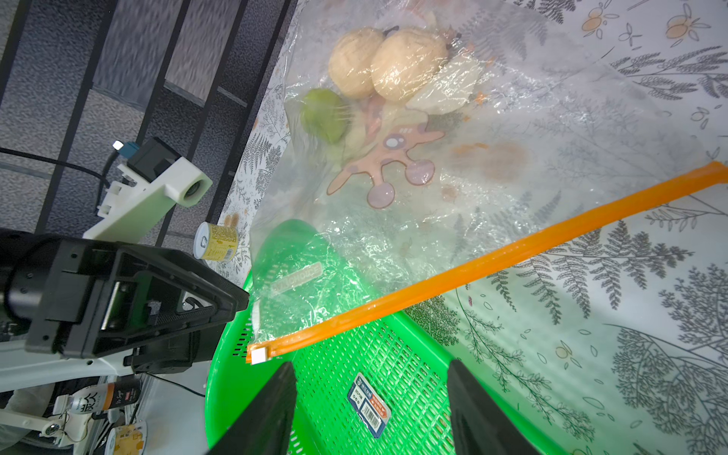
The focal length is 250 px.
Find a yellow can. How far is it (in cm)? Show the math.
Pixel: (216, 239)
Opposite edges: (194, 239), (237, 245)
Span in the image = sqrt((237 - 194)^2 + (245 - 239)^2) = 43 px
Physical span: about 9.1 cm
Depth = focal length * physical span / span in the image = 250 * 9.1 / 43 = 52.9 cm
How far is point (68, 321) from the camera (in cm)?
15.1
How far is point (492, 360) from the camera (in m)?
0.220
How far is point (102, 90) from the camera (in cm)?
48.8
